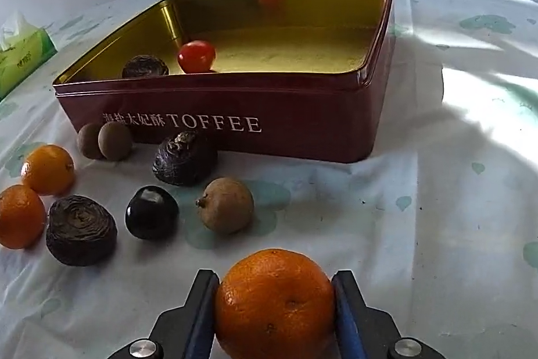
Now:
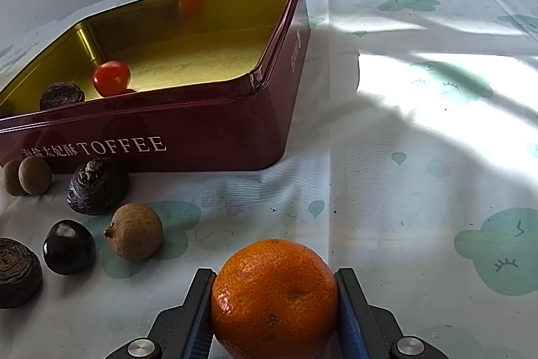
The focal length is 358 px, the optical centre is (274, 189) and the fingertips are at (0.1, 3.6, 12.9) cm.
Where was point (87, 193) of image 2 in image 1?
[176, 163]
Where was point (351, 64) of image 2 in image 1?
[436, 76]
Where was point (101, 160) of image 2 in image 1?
[193, 133]
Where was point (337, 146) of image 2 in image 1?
[424, 150]
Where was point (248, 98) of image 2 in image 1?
[351, 93]
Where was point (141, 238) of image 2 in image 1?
[234, 211]
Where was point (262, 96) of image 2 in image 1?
[364, 93]
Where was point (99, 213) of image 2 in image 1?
[183, 184]
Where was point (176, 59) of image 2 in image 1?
[262, 47]
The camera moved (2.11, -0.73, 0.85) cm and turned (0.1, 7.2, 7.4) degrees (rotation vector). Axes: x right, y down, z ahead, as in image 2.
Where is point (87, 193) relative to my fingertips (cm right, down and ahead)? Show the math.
In image 1: (176, 163)
Lens distortion: too large to triangulate
Depth by eye ≈ 16.7 cm
Right of the camera ≈ -9.7 cm
Down from the camera ≈ 0.2 cm
From the fingertips = (right, down, depth) − fingertips = (-9.7, 0.2, 16.7) − (0.1, 3.6, 12.9) = (-9.8, -3.4, 3.8) cm
Between the fingers? no
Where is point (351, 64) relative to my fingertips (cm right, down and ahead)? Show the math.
In image 1: (436, 76)
Lens distortion: too large to triangulate
Depth by eye ≈ 22.6 cm
Right of the camera ≈ 5.2 cm
Down from the camera ≈ -8.3 cm
From the fingertips = (right, down, depth) − fingertips = (5.2, -8.3, 22.6) − (0.1, 3.6, 12.9) = (5.1, -11.9, 9.7) cm
Between the fingers? no
